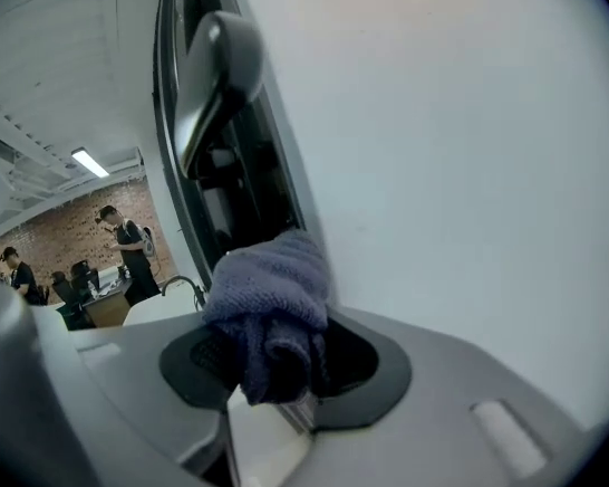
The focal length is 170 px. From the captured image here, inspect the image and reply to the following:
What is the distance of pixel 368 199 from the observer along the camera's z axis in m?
0.08

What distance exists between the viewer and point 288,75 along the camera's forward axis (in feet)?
0.25

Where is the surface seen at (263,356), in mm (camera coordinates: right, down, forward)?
(-19, 57, 75)

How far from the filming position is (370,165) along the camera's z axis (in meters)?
0.07

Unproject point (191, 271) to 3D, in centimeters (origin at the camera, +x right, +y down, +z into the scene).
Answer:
(-179.0, 50.4, 233.7)

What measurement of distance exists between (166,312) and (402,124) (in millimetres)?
1920

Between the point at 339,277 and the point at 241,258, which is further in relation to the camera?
the point at 339,277

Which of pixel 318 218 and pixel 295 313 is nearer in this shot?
pixel 295 313

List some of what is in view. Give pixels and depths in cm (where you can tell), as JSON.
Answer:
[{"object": "glass", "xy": [465, 141]}, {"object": "handle", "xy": [214, 65]}, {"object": "cloth", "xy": [271, 298], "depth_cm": 7.4}]

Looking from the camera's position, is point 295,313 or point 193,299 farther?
point 193,299

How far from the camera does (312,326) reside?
0.268ft

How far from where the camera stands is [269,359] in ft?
0.25

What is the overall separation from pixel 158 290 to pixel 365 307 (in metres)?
2.44

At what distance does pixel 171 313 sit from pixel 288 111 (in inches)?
72.87

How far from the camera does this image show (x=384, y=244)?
0.290ft

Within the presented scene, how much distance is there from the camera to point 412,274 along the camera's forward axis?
83 mm

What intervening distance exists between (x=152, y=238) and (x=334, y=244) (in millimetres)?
2602

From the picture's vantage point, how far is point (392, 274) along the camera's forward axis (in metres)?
0.09
